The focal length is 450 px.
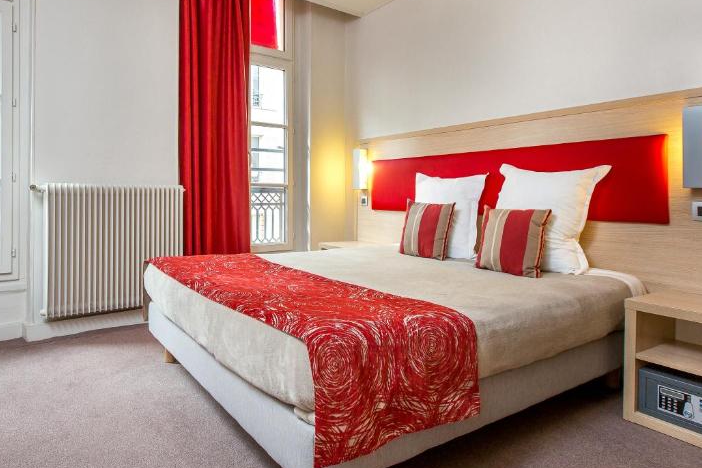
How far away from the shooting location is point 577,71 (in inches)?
116

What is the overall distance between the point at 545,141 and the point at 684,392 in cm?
159

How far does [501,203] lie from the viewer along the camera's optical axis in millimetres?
2964

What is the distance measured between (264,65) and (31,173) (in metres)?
2.28

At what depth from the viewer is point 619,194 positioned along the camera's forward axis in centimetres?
273

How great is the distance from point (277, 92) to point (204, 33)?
966 mm

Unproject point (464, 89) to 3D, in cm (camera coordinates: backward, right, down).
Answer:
(-359, 88, -116)

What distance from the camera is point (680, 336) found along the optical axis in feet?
8.39

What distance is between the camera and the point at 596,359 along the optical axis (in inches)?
91.2

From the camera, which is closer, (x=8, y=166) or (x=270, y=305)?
(x=270, y=305)

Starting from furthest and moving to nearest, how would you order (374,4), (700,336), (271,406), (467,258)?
(374,4) → (467,258) → (700,336) → (271,406)

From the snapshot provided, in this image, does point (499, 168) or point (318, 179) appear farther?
point (318, 179)

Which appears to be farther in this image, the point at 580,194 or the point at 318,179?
the point at 318,179

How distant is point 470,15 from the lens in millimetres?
3514

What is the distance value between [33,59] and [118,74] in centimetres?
57

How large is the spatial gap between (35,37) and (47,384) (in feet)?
7.64

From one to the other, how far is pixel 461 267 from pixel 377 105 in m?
2.20

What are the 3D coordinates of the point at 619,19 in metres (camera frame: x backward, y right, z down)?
(-2.74, 1.55, -1.27)

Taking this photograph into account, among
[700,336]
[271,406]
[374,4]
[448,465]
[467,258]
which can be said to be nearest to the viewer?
[271,406]

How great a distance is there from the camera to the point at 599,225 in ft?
9.31

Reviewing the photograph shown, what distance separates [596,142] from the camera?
281 cm

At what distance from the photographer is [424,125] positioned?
392cm

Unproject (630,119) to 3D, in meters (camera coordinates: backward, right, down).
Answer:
(-2.69, 1.55, -0.66)
